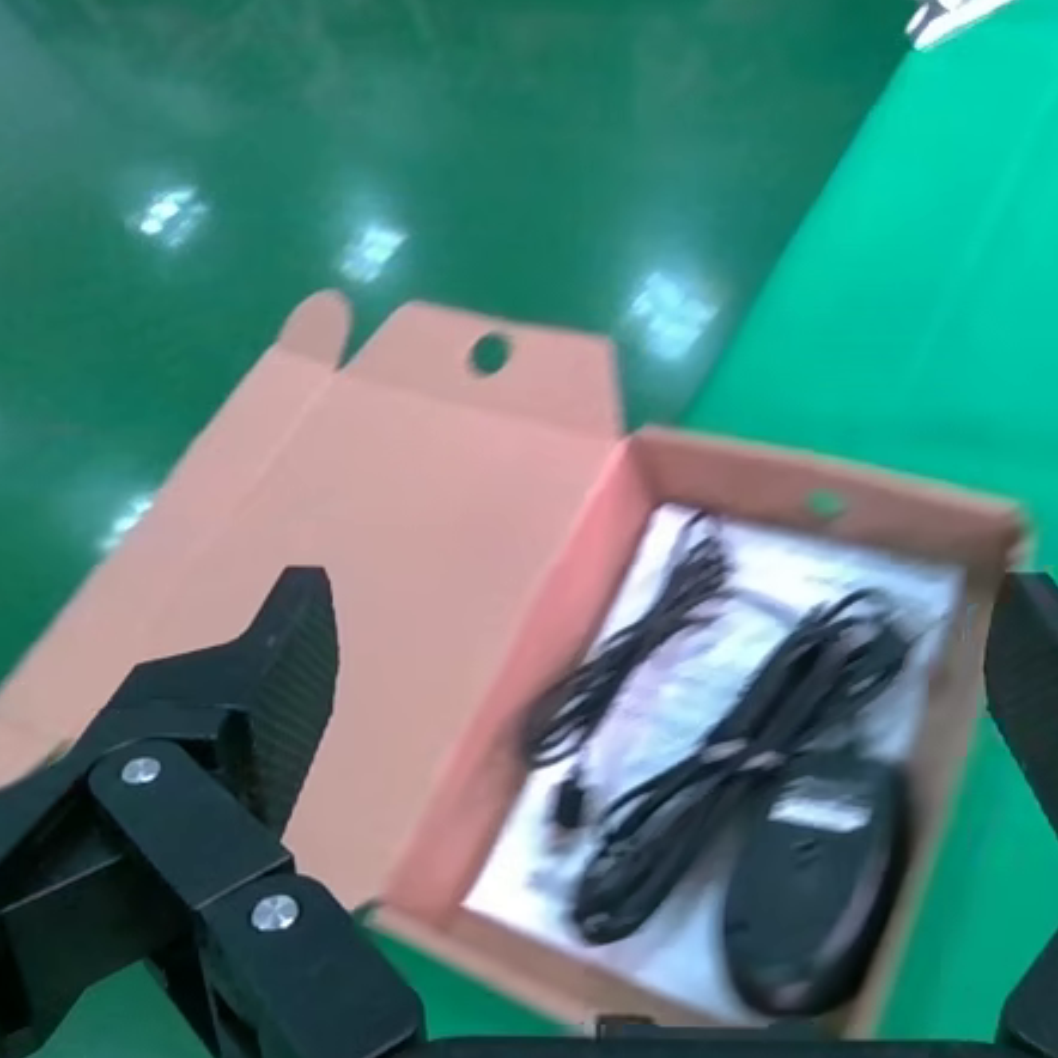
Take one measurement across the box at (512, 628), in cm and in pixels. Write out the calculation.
Actual span: about 26.1 cm
Opposite edges: (395, 935), (614, 365)
Apparent span = sqrt((614 - 395)^2 + (935 - 365)^2) = 611 px
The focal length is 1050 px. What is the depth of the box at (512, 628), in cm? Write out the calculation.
Depth = focal length * actual span / apparent span = 1050 * 26.1 / 611 = 44.9 cm
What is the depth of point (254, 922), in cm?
8.4
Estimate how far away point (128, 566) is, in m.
0.509
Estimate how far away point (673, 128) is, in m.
0.624
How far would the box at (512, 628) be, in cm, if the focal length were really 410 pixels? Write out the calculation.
Depth = focal length * actual span / apparent span = 410 * 26.1 / 611 = 17.5 cm
